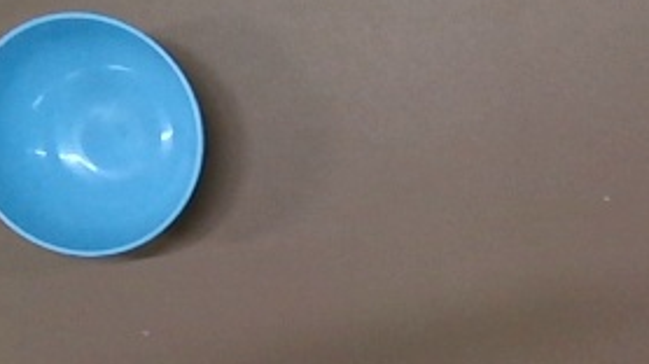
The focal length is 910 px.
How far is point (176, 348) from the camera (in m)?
0.574
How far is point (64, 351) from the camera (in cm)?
57.4
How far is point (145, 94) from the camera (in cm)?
53.2
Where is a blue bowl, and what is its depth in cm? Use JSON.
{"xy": [82, 131], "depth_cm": 53.7}
